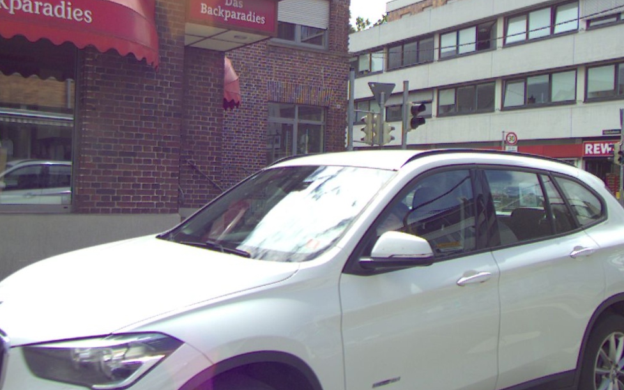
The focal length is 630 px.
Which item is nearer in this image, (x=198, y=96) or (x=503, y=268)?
(x=503, y=268)

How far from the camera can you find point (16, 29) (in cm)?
684

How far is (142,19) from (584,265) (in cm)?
508

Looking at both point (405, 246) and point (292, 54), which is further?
point (292, 54)

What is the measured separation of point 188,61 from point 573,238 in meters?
7.12

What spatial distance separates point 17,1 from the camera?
19.0 ft

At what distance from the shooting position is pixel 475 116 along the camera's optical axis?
40.1 meters

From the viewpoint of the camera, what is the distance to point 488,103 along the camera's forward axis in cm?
4624

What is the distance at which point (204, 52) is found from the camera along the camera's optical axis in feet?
32.3

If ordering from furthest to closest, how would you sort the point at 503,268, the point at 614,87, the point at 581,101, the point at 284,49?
the point at 614,87
the point at 581,101
the point at 284,49
the point at 503,268

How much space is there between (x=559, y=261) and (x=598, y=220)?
750 mm

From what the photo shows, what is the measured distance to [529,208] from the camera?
12.5 ft

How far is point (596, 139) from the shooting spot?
33.9 meters

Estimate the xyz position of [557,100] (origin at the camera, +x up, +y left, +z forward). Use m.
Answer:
(4.98, -13.01, 36.23)

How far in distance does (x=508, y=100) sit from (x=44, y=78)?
31287 millimetres

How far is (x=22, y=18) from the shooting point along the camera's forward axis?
578cm

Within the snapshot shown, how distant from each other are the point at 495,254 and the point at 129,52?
4.81 m

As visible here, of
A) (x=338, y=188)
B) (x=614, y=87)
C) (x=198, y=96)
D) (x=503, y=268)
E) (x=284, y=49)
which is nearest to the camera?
(x=503, y=268)

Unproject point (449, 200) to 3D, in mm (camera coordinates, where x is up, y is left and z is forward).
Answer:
(-23, -692, 3403)

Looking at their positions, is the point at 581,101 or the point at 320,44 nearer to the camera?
the point at 320,44

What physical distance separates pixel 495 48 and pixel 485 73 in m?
1.45

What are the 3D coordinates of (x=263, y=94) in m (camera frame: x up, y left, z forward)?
(2.56, 1.33, 16.74)

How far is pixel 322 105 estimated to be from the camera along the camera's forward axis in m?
18.1
